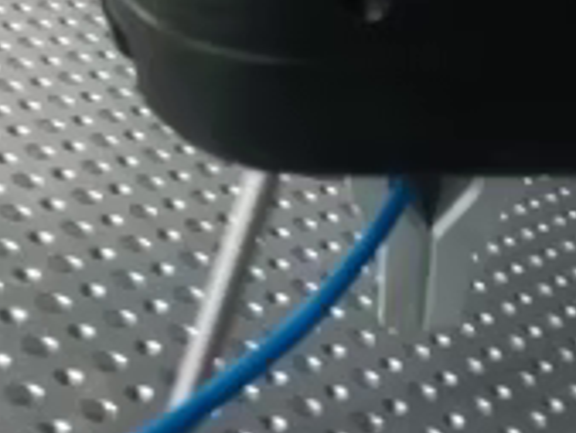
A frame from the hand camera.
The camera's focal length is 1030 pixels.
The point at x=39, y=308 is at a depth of 313 mm.
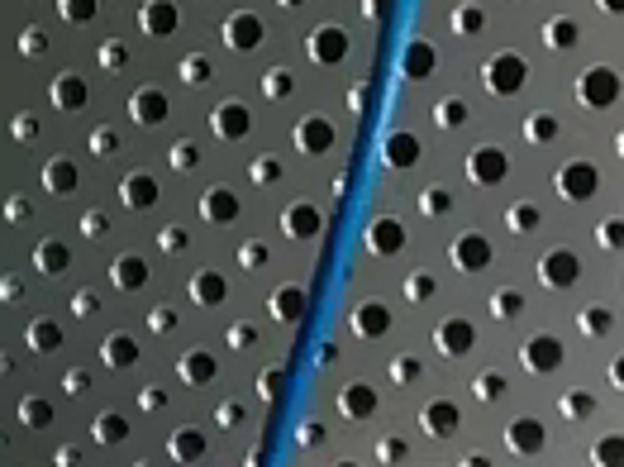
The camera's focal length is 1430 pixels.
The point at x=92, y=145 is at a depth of 343 mm.
